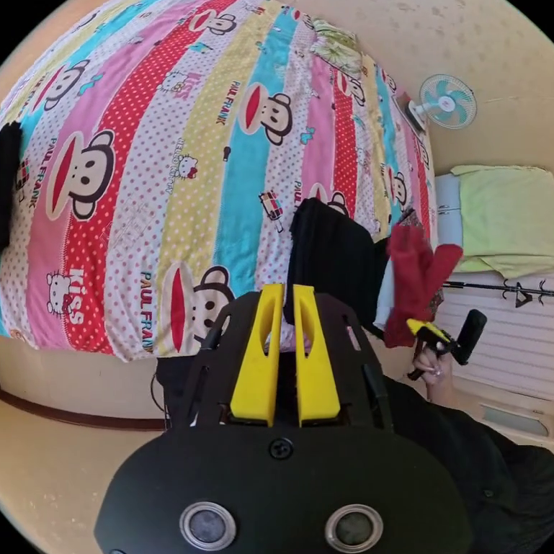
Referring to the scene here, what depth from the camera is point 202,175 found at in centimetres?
41.1

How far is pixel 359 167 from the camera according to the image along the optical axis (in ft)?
2.105

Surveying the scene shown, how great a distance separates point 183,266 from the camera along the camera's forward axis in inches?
15.54

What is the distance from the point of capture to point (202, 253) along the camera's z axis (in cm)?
41.7

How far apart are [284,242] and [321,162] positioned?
297 mm

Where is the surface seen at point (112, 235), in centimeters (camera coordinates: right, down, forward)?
(-32.5, -8.6, 32.4)

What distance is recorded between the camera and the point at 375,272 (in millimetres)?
617

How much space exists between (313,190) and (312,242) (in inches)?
7.35

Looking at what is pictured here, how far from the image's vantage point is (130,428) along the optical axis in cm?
74.1

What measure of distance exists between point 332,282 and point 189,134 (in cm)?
51.6

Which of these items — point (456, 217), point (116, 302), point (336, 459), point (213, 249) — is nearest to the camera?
point (336, 459)

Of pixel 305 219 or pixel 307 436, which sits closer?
pixel 307 436

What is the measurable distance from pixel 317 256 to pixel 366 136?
0.612m

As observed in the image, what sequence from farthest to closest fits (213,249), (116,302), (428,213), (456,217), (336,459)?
(456,217) → (428,213) → (213,249) → (116,302) → (336,459)

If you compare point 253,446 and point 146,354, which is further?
point 146,354

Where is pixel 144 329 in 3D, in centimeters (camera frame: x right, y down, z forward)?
(-26.6, 10.0, 34.9)

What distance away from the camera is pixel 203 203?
41.4cm

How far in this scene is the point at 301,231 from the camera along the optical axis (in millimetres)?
473

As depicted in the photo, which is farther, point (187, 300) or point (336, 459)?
point (187, 300)

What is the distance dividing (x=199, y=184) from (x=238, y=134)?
0.177m

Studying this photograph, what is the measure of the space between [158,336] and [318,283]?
0.388m

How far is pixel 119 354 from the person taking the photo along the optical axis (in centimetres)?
33.9

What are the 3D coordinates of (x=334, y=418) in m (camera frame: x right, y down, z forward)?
(0.019, 0.048, 0.057)
